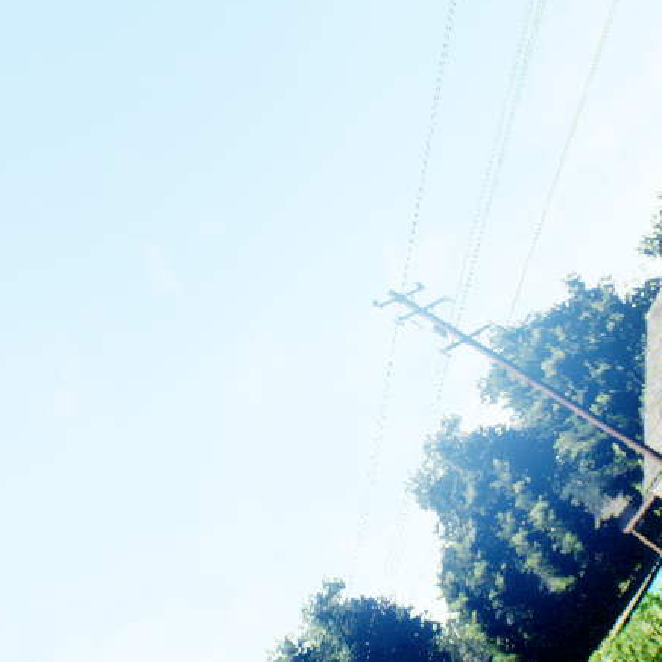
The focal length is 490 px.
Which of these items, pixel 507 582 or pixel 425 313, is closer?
pixel 425 313

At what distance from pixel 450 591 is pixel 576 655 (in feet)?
38.6

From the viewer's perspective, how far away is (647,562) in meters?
40.4

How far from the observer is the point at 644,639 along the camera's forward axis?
1268 cm

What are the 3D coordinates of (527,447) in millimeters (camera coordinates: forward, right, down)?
(69920, 29972, 17625)

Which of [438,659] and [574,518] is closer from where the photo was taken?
[574,518]

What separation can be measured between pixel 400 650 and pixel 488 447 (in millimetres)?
27924

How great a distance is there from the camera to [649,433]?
21213 mm

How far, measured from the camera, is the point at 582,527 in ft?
145

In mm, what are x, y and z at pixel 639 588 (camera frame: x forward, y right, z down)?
(33537, 23303, 19337)

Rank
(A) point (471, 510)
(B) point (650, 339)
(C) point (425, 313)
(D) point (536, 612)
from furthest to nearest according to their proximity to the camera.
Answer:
(A) point (471, 510) > (D) point (536, 612) > (B) point (650, 339) > (C) point (425, 313)

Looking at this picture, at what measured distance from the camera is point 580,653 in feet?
125

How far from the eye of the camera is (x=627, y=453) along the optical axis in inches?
1718

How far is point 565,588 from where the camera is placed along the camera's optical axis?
41.8 meters

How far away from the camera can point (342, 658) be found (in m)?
45.3

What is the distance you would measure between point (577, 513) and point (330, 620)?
91.3ft

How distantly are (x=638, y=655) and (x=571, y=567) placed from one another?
1306 inches

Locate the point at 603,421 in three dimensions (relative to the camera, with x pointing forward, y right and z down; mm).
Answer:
(10759, 6438, 2136)

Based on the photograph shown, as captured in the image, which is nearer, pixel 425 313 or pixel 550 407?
pixel 425 313

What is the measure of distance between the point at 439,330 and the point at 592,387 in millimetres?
41760

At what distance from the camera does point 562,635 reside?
37.5 meters

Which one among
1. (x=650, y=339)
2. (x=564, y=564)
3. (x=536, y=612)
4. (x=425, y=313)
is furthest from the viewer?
(x=564, y=564)

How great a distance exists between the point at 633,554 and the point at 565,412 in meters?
14.7
